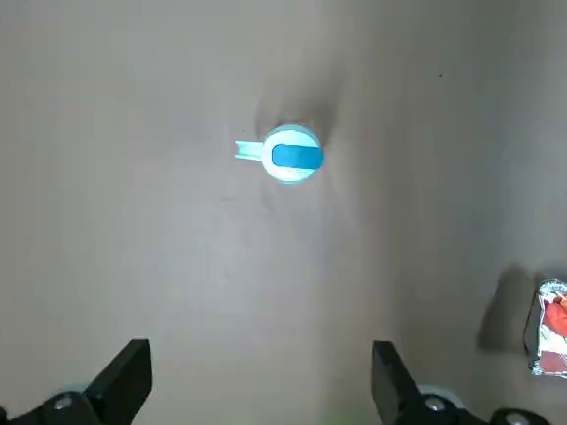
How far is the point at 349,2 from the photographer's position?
1.780 feet

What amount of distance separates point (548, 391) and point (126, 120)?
837mm

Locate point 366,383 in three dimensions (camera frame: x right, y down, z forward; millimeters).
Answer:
(146, 299, 648)

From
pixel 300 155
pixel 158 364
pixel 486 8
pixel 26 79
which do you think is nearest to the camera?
pixel 300 155

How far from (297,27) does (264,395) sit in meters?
0.603

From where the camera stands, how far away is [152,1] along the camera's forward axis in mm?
552

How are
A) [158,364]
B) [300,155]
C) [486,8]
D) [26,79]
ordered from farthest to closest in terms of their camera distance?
[158,364]
[26,79]
[486,8]
[300,155]

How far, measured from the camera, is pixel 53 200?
61.0cm

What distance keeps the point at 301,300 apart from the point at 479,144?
14.50 inches

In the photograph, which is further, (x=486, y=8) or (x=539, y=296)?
(x=539, y=296)

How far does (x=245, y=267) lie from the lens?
61.8 centimetres

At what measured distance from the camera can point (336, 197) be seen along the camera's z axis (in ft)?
1.941

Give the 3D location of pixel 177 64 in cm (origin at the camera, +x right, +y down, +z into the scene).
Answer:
(-15.7, -21.9, 56.6)

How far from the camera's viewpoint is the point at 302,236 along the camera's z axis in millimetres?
605

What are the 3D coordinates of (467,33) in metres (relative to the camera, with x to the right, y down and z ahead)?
(0.262, -0.255, 0.543)

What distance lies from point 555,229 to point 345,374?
414 mm

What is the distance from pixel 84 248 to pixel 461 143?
0.622 m

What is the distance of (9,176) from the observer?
605 mm

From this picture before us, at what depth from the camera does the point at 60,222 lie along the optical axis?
616mm

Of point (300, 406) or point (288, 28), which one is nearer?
point (288, 28)

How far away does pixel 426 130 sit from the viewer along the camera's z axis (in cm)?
56.8

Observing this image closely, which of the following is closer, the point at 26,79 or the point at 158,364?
the point at 26,79

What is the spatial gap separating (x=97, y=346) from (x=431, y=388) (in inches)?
23.17
